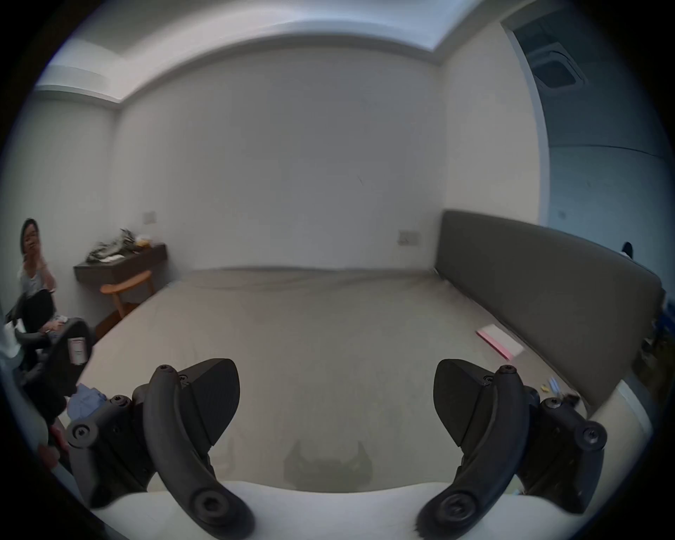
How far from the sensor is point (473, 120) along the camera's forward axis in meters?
0.862

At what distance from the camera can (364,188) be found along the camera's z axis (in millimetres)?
1303

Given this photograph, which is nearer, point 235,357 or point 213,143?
point 235,357

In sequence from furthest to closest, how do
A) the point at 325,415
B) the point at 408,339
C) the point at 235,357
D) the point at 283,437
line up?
the point at 408,339
the point at 235,357
the point at 325,415
the point at 283,437

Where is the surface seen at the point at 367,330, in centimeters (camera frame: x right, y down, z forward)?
(12.3, 24.7, 78.9)

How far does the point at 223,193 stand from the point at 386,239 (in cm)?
125.7

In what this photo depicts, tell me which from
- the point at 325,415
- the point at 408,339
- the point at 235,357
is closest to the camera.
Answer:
the point at 325,415

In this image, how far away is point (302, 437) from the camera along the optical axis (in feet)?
1.189

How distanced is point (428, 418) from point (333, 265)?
1177 millimetres

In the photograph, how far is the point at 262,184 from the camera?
1240 millimetres

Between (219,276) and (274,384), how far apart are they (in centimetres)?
105.6

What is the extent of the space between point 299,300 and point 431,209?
1166mm

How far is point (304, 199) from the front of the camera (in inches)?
51.11

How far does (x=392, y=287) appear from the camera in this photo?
119.1cm

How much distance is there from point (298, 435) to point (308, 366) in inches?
9.60

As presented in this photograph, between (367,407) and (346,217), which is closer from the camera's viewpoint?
(367,407)

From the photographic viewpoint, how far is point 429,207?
53.95 inches

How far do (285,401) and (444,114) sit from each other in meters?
2.004

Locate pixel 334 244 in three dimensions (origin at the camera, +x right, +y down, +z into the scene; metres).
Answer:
(-0.022, -0.184, 1.414)

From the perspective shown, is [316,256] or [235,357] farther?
[316,256]

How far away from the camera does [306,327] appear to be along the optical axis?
0.800 m

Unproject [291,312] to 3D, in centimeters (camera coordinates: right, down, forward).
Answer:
(-21.7, 19.7, 90.8)

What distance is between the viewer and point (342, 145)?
1.195 metres
